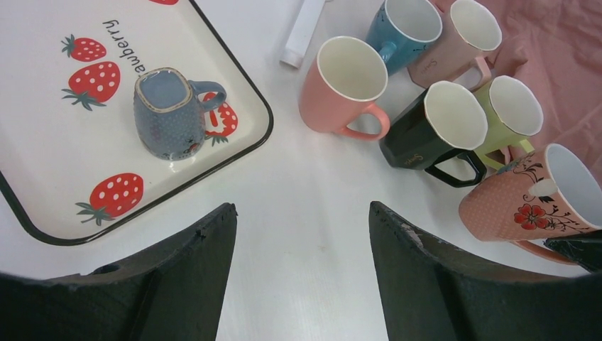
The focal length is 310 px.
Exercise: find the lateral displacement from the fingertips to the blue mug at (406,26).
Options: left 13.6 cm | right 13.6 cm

right 13.6 cm

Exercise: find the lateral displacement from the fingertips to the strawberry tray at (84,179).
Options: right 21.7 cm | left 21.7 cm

left 21.7 cm

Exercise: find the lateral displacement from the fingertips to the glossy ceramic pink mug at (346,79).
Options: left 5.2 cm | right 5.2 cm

right 5.2 cm

